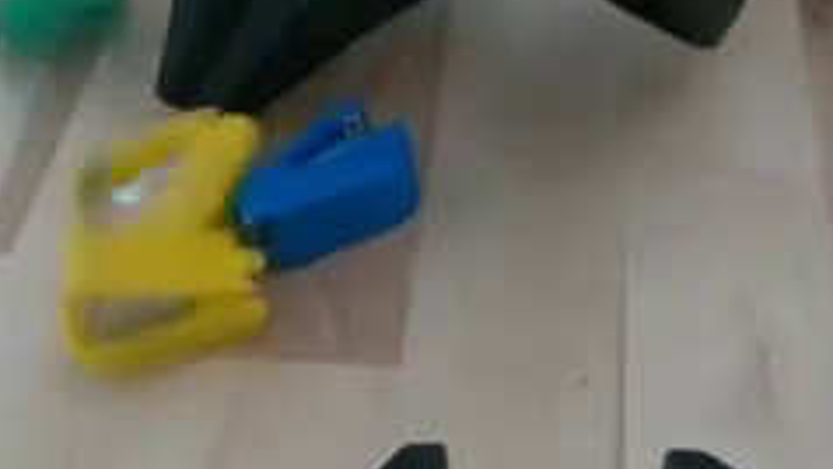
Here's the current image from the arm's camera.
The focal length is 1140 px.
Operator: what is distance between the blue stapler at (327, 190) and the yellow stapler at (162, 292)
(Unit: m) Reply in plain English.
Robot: Measured point to point, the blue stapler at (327, 190) and the yellow stapler at (162, 292) are 0.039 metres apart.
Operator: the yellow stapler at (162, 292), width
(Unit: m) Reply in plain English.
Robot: The yellow stapler at (162, 292) is roughly 0.034 metres across.
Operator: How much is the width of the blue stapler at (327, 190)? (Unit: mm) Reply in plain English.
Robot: The width across the blue stapler at (327, 190) works out to 27 millimetres.
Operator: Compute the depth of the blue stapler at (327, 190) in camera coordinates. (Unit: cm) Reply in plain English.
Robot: In this image, the depth of the blue stapler at (327, 190) is roughly 23.3 centimetres.
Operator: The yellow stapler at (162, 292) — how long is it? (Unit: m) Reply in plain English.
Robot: The longest visible dimension of the yellow stapler at (162, 292) is 0.052 metres.
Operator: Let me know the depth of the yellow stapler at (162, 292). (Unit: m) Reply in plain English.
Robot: In this image, the depth of the yellow stapler at (162, 292) is roughly 0.223 metres.
